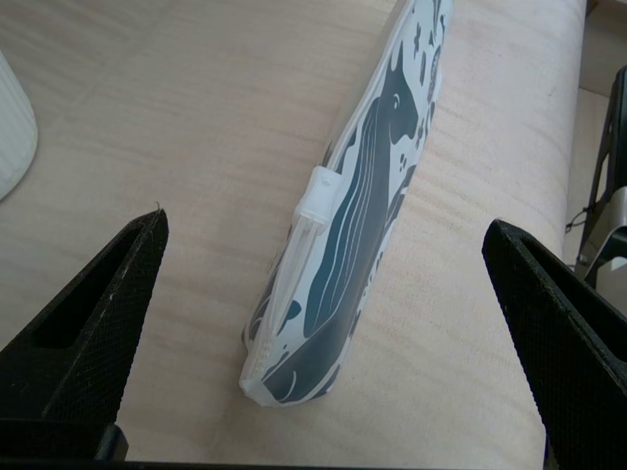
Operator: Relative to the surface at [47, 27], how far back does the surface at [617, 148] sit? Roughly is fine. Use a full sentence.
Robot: The surface at [617, 148] sits deeper in the scene than the surface at [47, 27], by 249 millimeters.
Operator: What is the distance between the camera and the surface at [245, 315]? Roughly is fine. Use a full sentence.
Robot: In this image, the depth of the surface at [245, 315] is roughly 171 millimeters.
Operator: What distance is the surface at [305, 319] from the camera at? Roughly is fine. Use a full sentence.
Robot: The surface at [305, 319] sits 99 millimeters from the camera.
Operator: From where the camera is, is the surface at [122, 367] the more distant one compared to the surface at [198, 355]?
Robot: no
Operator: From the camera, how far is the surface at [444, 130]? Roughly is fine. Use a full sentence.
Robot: The camera sees the surface at [444, 130] at a depth of 234 millimeters.
